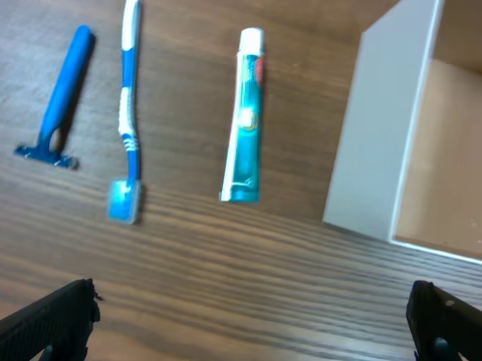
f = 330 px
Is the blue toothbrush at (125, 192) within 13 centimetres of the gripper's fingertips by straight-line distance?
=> no
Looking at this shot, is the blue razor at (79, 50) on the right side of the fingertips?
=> no
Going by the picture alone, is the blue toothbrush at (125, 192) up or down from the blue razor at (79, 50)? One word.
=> down
